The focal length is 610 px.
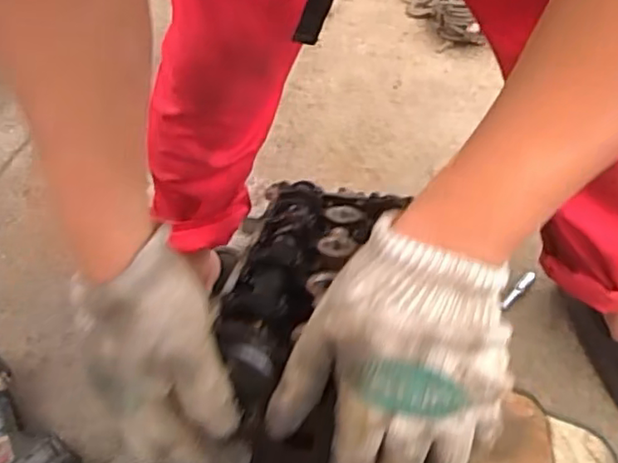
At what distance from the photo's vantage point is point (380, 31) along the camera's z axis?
1480 mm

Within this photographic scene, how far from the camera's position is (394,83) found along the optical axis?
4.409 ft

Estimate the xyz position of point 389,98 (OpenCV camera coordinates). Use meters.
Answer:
(0.171, -0.290, 1.307)

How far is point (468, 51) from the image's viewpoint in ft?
4.619

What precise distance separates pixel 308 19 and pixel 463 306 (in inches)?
12.09

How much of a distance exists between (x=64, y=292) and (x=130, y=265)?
2.551 feet

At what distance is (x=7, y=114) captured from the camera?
1.276 metres

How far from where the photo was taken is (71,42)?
327 millimetres

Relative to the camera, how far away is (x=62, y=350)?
96.6 centimetres

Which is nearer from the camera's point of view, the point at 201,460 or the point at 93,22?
the point at 93,22

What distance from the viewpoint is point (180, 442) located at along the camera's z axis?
360 millimetres

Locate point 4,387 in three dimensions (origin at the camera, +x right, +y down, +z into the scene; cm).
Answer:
(-44.2, 22.5, 86.6)

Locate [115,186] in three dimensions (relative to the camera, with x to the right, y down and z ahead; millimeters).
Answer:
(-110, -26, 337)

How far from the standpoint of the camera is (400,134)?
48.38 inches

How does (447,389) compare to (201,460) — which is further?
(201,460)

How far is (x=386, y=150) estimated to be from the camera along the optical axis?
119.7cm

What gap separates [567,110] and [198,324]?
0.224 m

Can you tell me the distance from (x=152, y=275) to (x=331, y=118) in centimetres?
97.9

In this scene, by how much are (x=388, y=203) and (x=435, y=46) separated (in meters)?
0.938

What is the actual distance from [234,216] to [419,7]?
96.1 cm
